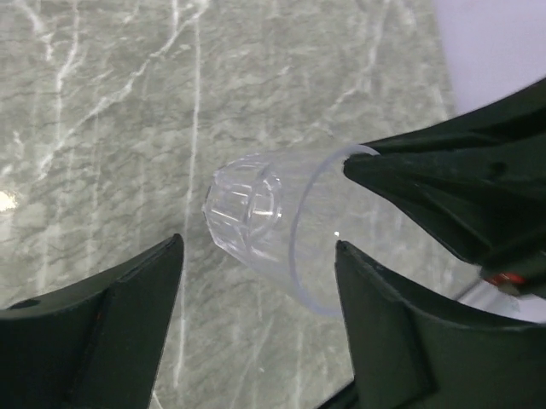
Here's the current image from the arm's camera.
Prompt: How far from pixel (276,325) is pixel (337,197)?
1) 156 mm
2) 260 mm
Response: 1) 156 mm

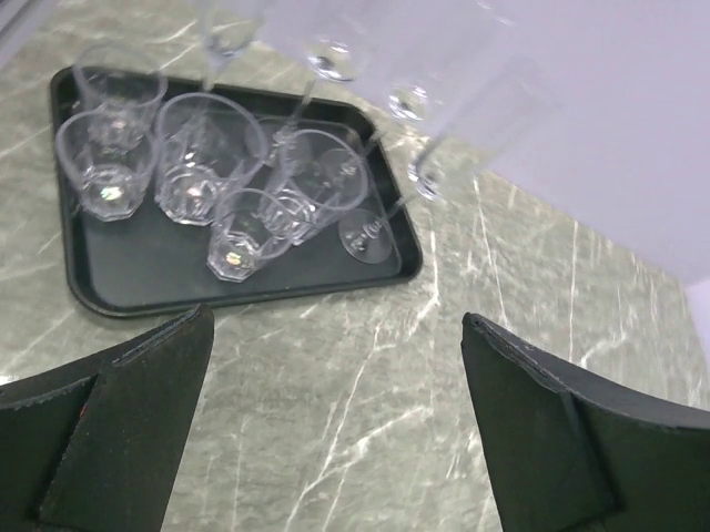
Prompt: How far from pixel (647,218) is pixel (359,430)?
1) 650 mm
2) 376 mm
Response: 1) 650 mm

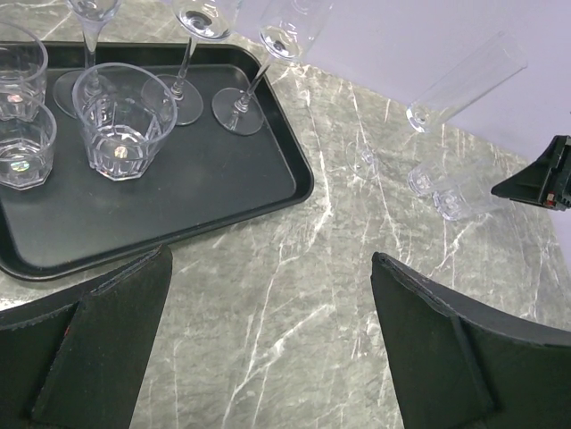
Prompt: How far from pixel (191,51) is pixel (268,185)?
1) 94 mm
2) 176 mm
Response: 2) 176 mm

